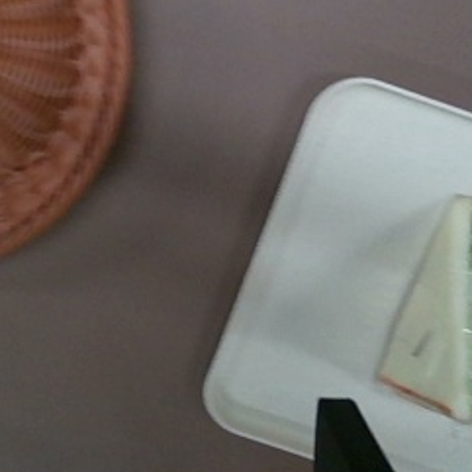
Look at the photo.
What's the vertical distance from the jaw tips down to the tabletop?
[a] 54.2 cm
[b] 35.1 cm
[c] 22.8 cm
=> [b] 35.1 cm
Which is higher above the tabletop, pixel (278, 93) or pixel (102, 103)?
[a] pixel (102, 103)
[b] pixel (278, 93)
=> [a] pixel (102, 103)
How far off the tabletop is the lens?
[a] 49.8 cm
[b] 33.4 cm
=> [a] 49.8 cm
